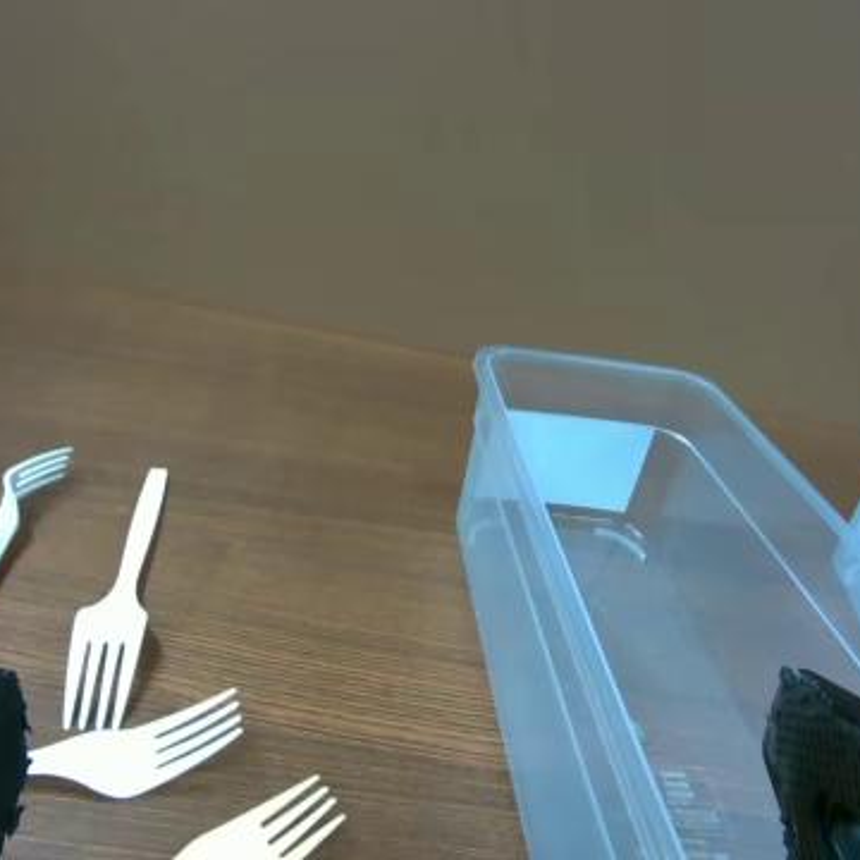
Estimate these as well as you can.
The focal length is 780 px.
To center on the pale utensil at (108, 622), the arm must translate left.
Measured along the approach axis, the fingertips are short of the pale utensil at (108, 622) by 7.1 inches.
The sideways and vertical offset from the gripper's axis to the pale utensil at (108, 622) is 4.7 inches to the left and 5.5 inches down.
